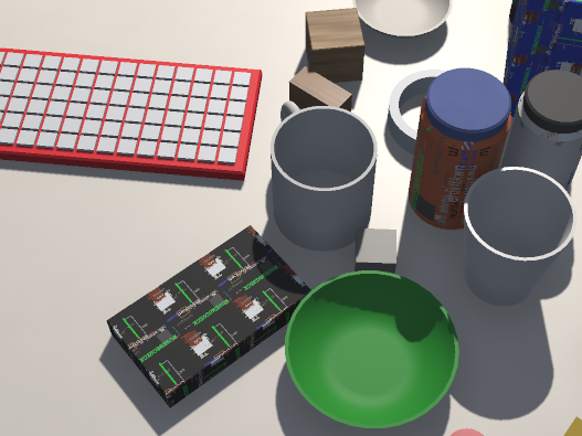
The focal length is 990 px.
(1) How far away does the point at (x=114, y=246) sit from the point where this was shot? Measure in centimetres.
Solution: 90.0
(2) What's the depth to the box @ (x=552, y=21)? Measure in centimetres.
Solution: 86.2
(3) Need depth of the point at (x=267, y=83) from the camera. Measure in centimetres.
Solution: 100.4
